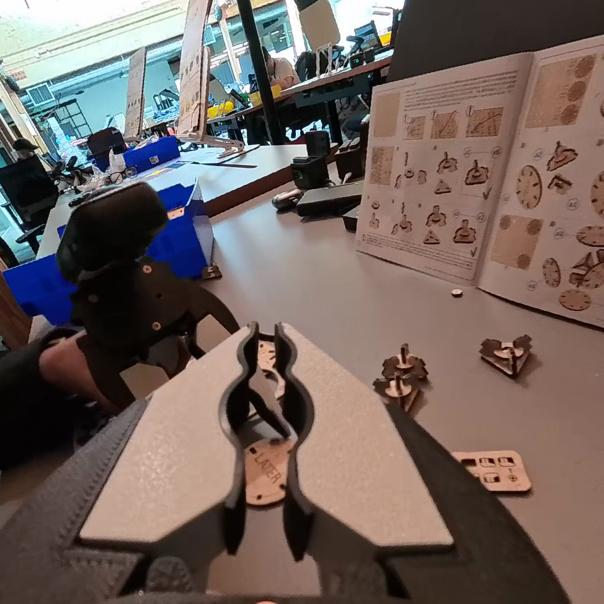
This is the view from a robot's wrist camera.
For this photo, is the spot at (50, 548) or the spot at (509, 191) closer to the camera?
The spot at (50, 548), by the look of it.
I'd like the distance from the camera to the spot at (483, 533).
The spot at (483, 533) sits about 63 millimeters away.
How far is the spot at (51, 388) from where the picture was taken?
It's 319 millimeters away.
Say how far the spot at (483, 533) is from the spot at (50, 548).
Straight line: 72 millimeters.
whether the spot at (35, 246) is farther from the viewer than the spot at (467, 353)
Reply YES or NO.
YES.
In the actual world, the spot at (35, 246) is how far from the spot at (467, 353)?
About 2478 millimeters, straight-line.
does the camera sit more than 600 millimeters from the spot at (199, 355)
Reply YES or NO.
NO.
